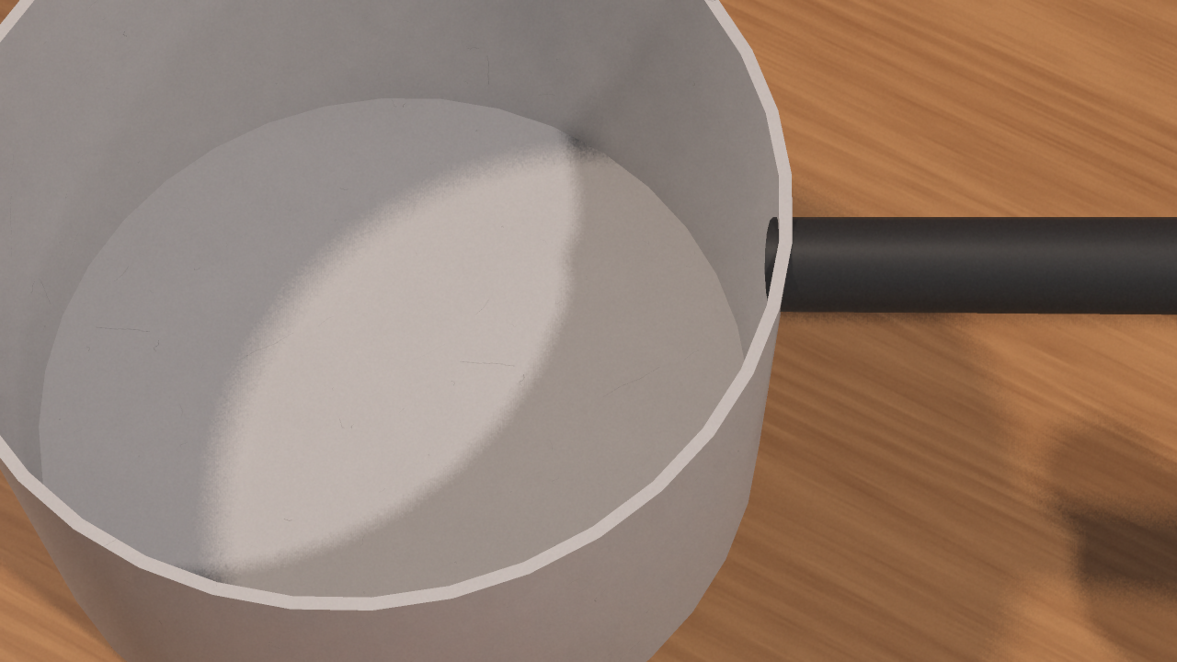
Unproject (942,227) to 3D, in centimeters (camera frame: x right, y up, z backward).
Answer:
(8.0, 2.3, -64.8)

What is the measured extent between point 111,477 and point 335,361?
6.6cm

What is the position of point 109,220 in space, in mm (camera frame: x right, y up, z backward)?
(-130, 30, -776)

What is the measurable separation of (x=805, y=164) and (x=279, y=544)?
7.12 inches

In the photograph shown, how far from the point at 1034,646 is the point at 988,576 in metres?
0.022

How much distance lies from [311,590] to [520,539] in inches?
2.18

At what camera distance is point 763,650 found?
73.1 centimetres

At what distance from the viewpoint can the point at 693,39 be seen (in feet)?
2.298

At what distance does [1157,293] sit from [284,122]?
0.886 ft

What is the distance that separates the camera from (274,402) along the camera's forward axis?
75.9 cm

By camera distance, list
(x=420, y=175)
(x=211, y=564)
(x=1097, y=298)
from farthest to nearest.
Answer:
1. (x=420, y=175)
2. (x=211, y=564)
3. (x=1097, y=298)

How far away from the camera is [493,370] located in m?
0.762

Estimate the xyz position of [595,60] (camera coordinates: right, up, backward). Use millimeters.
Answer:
(2, 71, -752)

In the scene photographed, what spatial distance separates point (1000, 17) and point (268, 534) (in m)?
0.255

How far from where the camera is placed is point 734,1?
0.817 metres

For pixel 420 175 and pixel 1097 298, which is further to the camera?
pixel 420 175

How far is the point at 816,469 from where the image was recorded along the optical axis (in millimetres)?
753

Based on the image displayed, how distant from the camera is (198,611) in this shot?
24.95 inches

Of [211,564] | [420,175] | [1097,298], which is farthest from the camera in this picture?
[420,175]

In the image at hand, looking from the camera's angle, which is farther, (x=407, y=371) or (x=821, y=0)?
(x=821, y=0)

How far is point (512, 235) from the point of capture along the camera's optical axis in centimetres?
78.0

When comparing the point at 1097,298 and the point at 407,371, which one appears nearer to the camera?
the point at 1097,298

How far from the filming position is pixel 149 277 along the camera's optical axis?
2.546 ft
